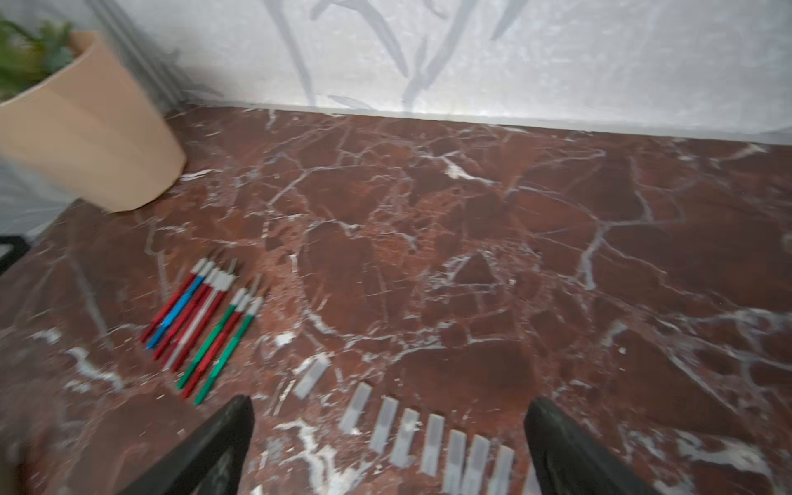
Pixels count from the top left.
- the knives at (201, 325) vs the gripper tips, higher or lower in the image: Higher
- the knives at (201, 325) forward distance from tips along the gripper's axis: 192 millimeters
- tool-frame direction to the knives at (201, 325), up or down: Down
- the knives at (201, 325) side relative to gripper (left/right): Left
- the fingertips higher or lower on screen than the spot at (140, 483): Higher
